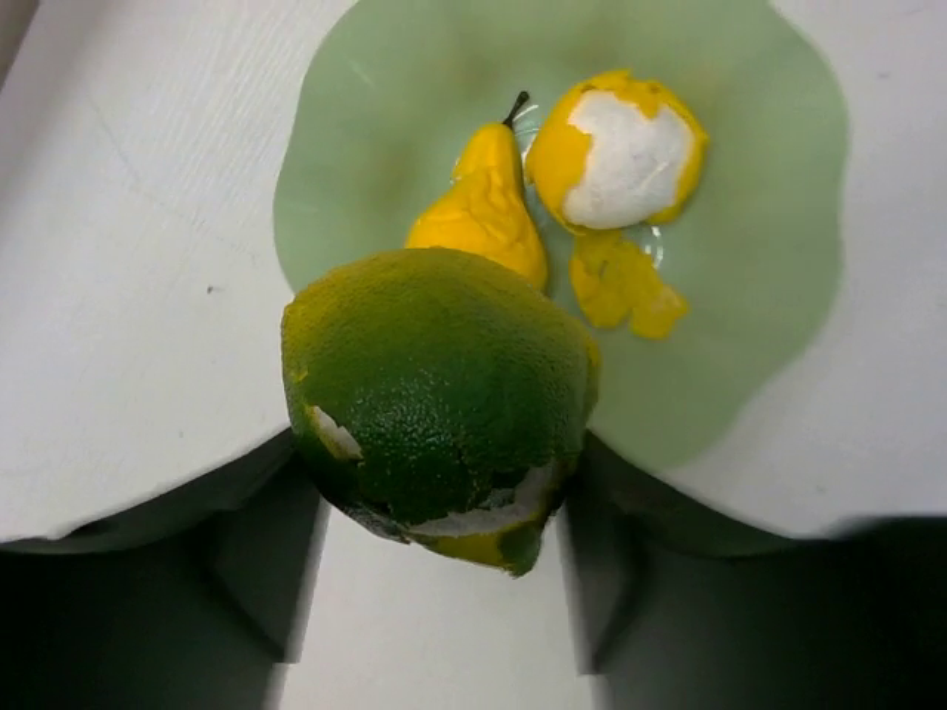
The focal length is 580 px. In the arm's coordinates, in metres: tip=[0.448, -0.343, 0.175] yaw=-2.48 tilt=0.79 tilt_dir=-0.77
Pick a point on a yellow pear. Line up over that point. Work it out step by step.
Yellow pear: pixel (481, 215)
Where the gripper would land: (441, 425)
Offset right in the picture ≈ -0.001 m
Offset up in the picture ≈ 0.065 m
Picture right, in the arm's axes = (cos(yaw), sin(yaw)) = (cos(-2.48), sin(-2.48)) = (-0.789, -0.614)
Picture up, in the arm's axes = (-sin(yaw), cos(yaw)) = (0.614, -0.789)
Move = offset right × picture right + offset up × picture up = -0.001 × (-0.789, -0.614) + 0.065 × (0.614, -0.789) = (0.041, -0.051) m
New position = tip + move = (0.448, -0.343) + (0.041, -0.051) = (0.489, -0.394) m
Distance to move = √(0.041² + (-0.051)²) = 0.065 m
Lined up already (within 0.02 m)? 0.065 ≥ 0.02, so no
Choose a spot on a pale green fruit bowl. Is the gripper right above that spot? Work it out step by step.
Pale green fruit bowl: pixel (770, 222)
Where the gripper would land: (441, 425)
Offset right in the picture ≈ 0.113 m
Offset up in the picture ≈ 0.062 m
Picture right, in the arm's axes = (cos(yaw), sin(yaw)) = (cos(-2.48), sin(-2.48)) = (-0.789, -0.614)
Picture up, in the arm's axes = (-sin(yaw), cos(yaw)) = (0.614, -0.789)
Move = offset right × picture right + offset up × picture up = 0.113 × (-0.789, -0.614) + 0.062 × (0.614, -0.789) = (-0.051, -0.118) m
New position = tip + move = (0.448, -0.343) + (-0.051, -0.118) = (0.397, -0.461) m
Distance to move = √((-0.051)² + (-0.118)²) = 0.129 m
Lined up (within 0.02 m)? 0.129 ≥ 0.02, so no
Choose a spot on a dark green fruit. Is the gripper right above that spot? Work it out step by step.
Dark green fruit: pixel (437, 391)
Where the gripper would land: (441, 425)
Offset right in the picture ≈ 0.009 m
Offset up in the picture ≈ 0.017 m
Picture right, in the arm's axes = (cos(yaw), sin(yaw)) = (cos(-2.48), sin(-2.48)) = (-0.789, -0.614)
Picture up, in the arm's axes = (-sin(yaw), cos(yaw)) = (0.614, -0.789)
Move = offset right × picture right + offset up × picture up = 0.009 × (-0.789, -0.614) + 0.017 × (0.614, -0.789) = (0.003, -0.019) m
New position = tip + move = (0.448, -0.343) + (0.003, -0.019) = (0.451, -0.362) m
Distance to move = √(0.003² + (-0.019)²) = 0.019 m
Lined up (within 0.02 m)? 0.019 < 0.02, so yes
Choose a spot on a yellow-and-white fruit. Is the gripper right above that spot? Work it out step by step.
Yellow-and-white fruit: pixel (622, 156)
Where the gripper would land: (441, 425)
Offset right in the picture ≈ 0.054 m
Offset up in the picture ≈ 0.087 m
Picture right, in the arm's axes = (cos(yaw), sin(yaw)) = (cos(-2.48), sin(-2.48)) = (-0.789, -0.614)
Picture up, in the arm's axes = (-sin(yaw), cos(yaw)) = (0.614, -0.789)
Move = offset right × picture right + offset up × picture up = 0.054 × (-0.789, -0.614) + 0.087 × (0.614, -0.789) = (0.011, -0.102) m
New position = tip + move = (0.448, -0.343) + (0.011, -0.102) = (0.459, -0.445) m
Distance to move = √(0.011² + (-0.102)²) = 0.103 m
Lined up (within 0.02 m)? 0.103 ≥ 0.02, so no
